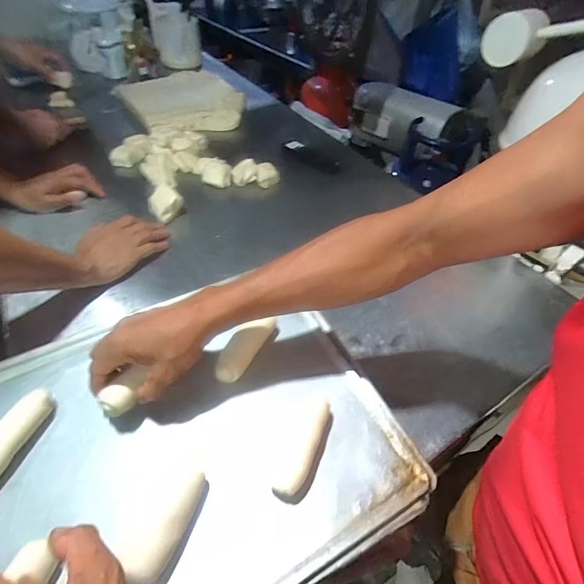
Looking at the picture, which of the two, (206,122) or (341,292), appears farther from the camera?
(206,122)

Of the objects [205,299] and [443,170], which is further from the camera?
[443,170]

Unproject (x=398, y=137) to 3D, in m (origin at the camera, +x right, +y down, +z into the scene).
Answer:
(0.429, -0.622, 1.431)

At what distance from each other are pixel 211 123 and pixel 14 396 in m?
0.853

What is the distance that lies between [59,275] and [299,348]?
35.1 cm

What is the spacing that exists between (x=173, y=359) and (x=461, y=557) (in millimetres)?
450

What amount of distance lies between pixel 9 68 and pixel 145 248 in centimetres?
78.2

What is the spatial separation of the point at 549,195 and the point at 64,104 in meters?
1.236

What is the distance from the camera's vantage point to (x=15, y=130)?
0.801 m

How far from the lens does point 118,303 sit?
1.882 ft

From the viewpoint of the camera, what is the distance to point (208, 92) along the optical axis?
106.9 cm

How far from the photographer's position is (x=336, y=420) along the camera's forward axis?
1.303ft

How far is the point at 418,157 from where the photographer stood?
121.8cm

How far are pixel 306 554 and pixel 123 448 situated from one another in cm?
20.7

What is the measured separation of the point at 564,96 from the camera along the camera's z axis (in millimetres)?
690

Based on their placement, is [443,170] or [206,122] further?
[443,170]

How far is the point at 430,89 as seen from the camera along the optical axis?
1.339 meters

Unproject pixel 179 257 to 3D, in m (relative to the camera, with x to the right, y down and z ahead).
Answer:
(-0.206, -0.063, 0.651)

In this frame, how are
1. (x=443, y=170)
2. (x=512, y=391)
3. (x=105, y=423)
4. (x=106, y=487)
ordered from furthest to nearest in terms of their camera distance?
(x=443, y=170) → (x=512, y=391) → (x=105, y=423) → (x=106, y=487)

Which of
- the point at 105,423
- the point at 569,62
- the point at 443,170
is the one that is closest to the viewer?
the point at 105,423

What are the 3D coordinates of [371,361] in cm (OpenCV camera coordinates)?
(11.8, 10.3, 53.3)

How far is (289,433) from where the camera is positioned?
393 mm

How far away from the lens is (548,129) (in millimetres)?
244
